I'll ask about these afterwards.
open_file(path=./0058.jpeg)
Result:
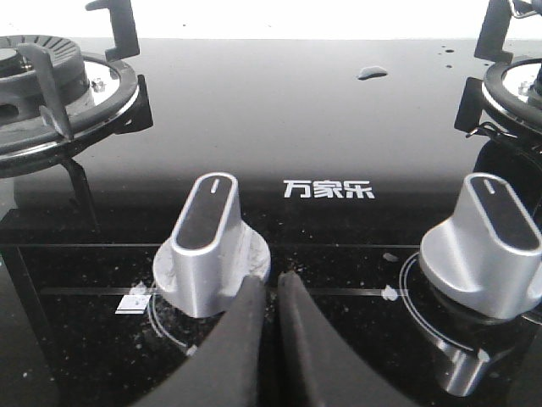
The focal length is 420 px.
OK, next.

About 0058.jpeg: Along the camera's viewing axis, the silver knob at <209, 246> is thirteen centimetres out.
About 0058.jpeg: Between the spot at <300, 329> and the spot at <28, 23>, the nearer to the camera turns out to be the spot at <300, 329>.
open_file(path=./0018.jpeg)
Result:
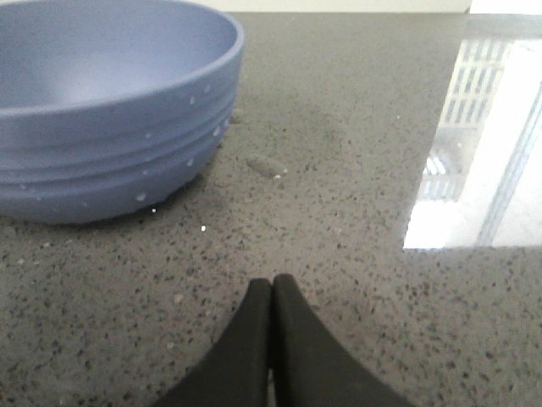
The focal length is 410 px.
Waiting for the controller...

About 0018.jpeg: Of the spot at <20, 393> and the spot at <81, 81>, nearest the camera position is the spot at <20, 393>.
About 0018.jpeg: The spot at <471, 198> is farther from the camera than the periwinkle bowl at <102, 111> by ten centimetres.
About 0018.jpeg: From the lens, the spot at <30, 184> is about thirteen centimetres away.
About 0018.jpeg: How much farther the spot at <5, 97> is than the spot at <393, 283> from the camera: three centimetres.
